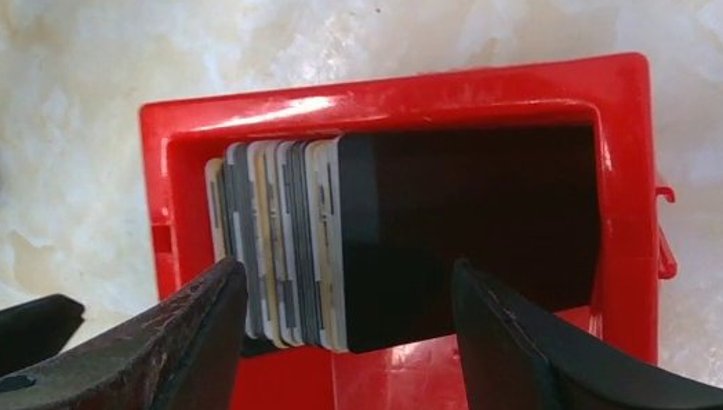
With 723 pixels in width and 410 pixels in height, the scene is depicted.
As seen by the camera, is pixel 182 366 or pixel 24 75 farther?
pixel 24 75

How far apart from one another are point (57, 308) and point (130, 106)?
99mm

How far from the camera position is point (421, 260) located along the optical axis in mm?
147

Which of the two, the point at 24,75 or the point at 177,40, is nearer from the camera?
the point at 177,40

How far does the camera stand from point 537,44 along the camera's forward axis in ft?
0.613

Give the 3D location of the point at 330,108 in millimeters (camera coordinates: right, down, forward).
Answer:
(-7, -22, 135)

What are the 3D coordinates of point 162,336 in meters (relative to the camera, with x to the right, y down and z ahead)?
(-0.031, 0.020, 0.094)

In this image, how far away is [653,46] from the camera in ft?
0.572

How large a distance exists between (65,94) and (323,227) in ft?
0.584

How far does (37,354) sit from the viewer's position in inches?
7.26

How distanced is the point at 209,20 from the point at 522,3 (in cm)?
12.0

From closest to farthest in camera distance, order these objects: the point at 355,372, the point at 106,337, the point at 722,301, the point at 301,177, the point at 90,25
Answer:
1. the point at 106,337
2. the point at 301,177
3. the point at 722,301
4. the point at 355,372
5. the point at 90,25

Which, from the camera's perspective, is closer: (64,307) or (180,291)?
(180,291)

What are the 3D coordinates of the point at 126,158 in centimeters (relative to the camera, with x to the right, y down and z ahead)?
(-10.1, -2.0, 25.7)

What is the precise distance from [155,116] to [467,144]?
0.078 m

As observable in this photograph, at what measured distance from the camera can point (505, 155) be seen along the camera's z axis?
0.141 m

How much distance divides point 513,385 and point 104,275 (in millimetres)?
226

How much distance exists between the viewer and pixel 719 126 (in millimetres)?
171

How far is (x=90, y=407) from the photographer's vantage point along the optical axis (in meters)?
0.065

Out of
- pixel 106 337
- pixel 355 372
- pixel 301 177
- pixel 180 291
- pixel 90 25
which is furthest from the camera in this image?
pixel 90 25

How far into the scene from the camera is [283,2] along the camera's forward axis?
0.218 meters

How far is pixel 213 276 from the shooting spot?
130mm

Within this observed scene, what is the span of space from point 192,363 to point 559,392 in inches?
2.36
